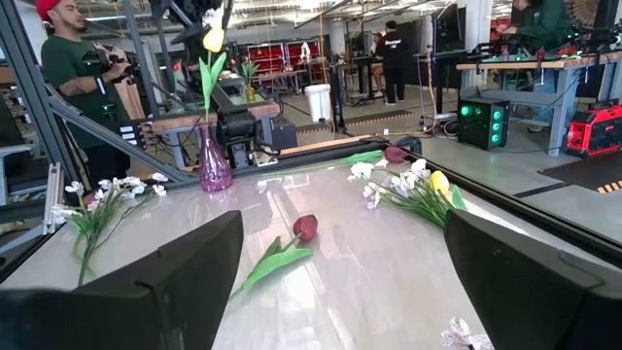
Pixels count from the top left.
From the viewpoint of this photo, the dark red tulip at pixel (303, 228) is 0.44 m away.
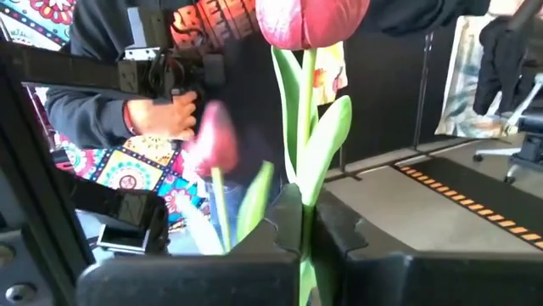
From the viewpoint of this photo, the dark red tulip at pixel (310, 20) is 0.09 m away.
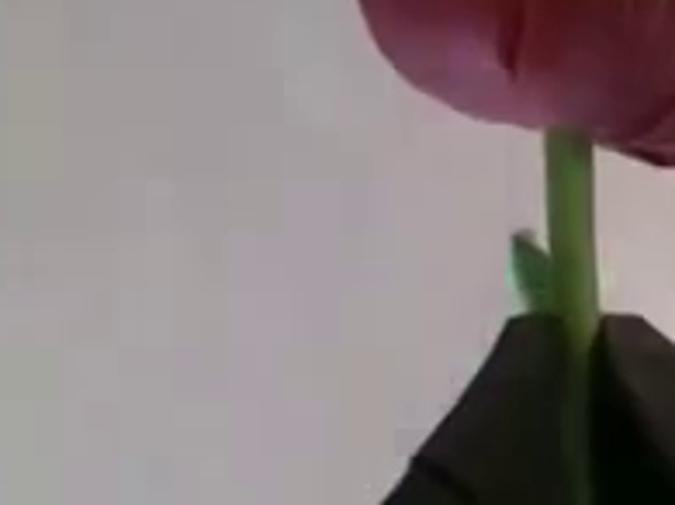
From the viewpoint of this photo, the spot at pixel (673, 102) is 0.10 m away.
